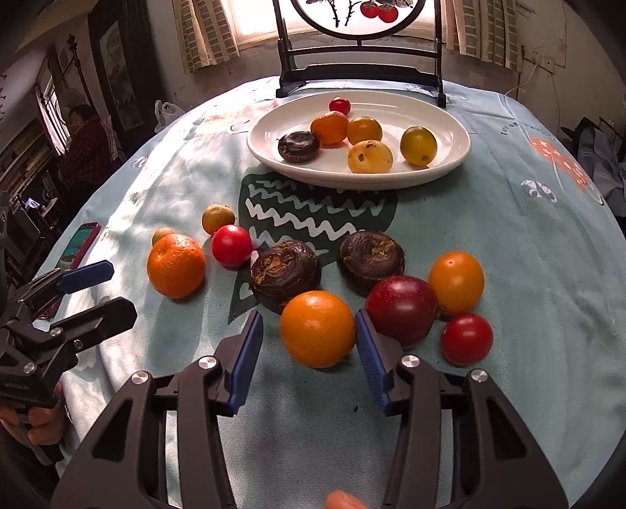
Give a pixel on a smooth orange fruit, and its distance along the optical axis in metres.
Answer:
(318,328), 0.104 metres

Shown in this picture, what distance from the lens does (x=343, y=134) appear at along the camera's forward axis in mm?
236

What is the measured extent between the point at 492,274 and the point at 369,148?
0.136 meters

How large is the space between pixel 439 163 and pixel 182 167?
32.4 cm

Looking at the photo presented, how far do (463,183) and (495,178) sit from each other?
0.050 m

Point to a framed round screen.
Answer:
(360, 47)

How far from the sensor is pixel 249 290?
158 millimetres

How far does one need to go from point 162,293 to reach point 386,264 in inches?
5.91

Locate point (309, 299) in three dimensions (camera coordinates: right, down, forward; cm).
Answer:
(0.0, 2.1, 11.4)

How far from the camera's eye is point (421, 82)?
379 millimetres

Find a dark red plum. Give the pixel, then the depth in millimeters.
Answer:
(401,309), 103 millimeters

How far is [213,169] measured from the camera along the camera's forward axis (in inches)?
10.66

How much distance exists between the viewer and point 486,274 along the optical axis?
135 mm

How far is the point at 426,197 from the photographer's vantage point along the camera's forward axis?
0.185 meters

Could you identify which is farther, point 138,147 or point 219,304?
point 138,147

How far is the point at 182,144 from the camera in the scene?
13.74 inches

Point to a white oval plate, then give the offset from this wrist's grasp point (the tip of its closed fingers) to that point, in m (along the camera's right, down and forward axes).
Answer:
(454, 157), offset (0.135, -0.129, 0.054)

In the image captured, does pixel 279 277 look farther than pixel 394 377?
Yes

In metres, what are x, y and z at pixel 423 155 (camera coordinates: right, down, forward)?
(0.106, -0.093, 0.194)

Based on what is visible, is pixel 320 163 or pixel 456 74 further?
pixel 456 74

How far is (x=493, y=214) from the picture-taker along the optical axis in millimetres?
166
